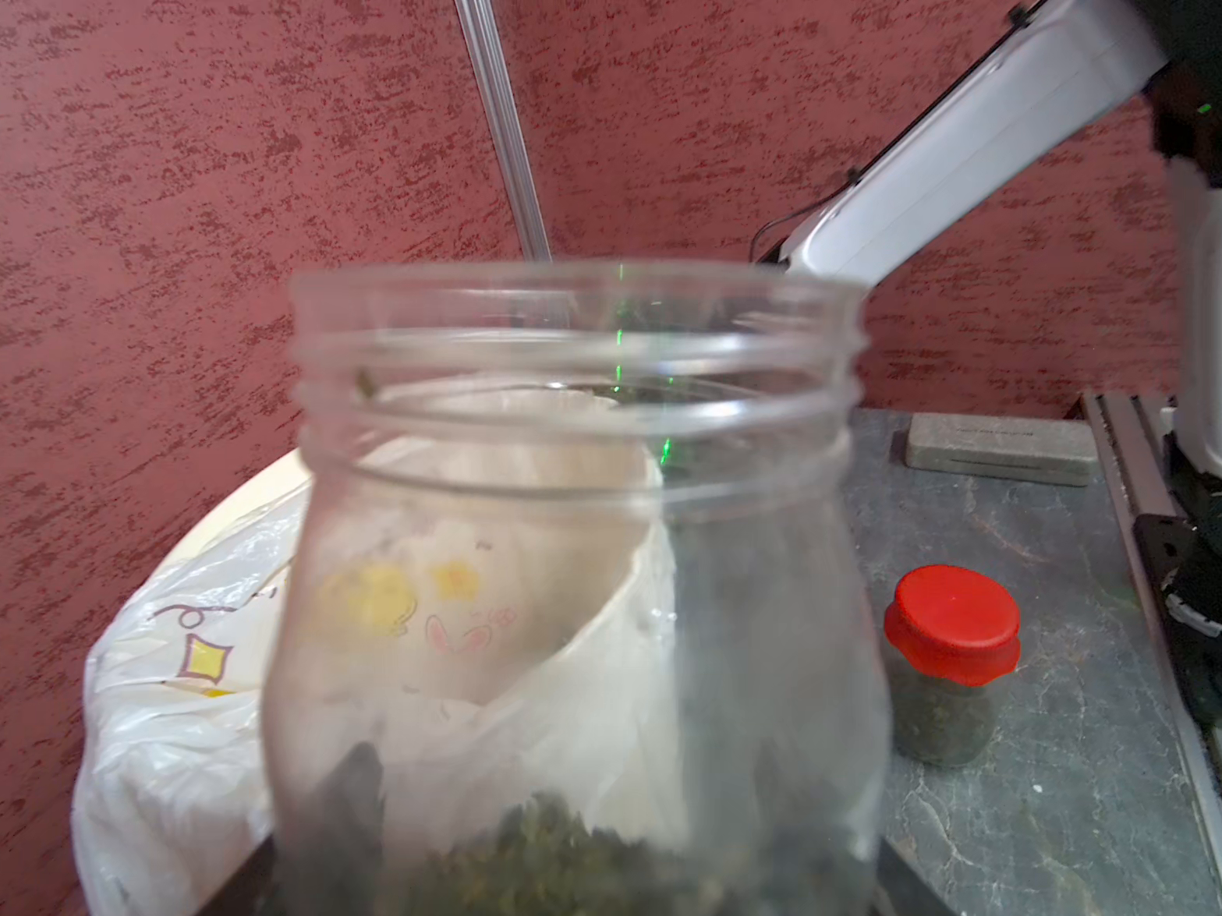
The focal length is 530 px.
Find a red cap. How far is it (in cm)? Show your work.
Pixel: (981, 628)
Edges: (941, 678), (970, 571)
Apparent size = √((970 − 941)² + (678 − 571)²) = 111 px
Physical size ≈ 7.1 cm
Depth = focal length × physical size / apparent size = 530 × 7.1 / 111 = 33.9 cm
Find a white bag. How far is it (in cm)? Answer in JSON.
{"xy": [170, 790], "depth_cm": 16.3}
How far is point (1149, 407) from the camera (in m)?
0.594
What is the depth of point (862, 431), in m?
0.690
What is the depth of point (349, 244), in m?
0.603
